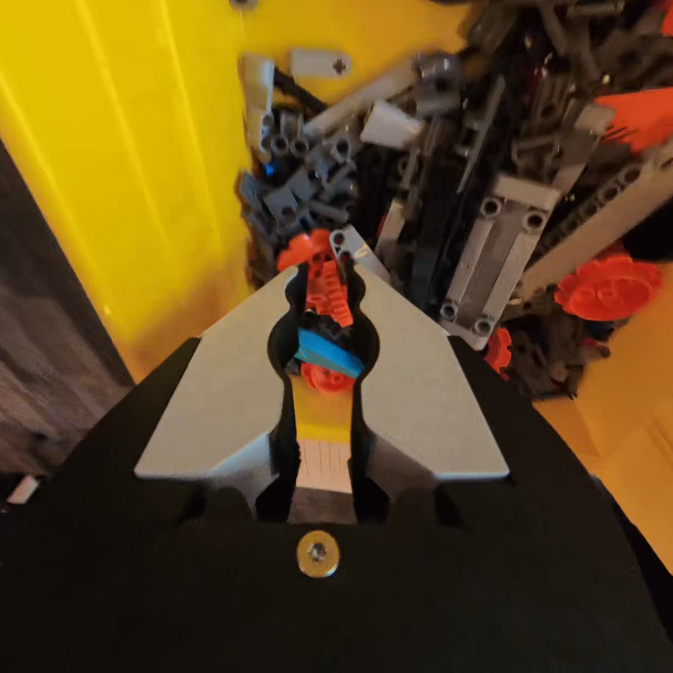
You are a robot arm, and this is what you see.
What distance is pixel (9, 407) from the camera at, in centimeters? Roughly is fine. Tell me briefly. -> The estimated depth of pixel (9, 407) from the camera is 186 cm.
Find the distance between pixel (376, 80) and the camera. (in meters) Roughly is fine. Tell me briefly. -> The z-distance from the camera to pixel (376, 80) is 0.12 m.
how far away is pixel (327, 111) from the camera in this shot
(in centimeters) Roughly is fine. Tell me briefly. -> Measured from the camera, pixel (327, 111) is 13 cm away.
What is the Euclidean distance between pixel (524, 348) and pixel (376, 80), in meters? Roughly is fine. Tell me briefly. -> Pixel (524, 348) and pixel (376, 80) sit about 0.16 m from each other.
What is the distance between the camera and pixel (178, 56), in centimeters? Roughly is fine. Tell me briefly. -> Seen from the camera, pixel (178, 56) lies at a depth of 9 cm.
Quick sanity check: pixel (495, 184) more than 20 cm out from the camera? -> No
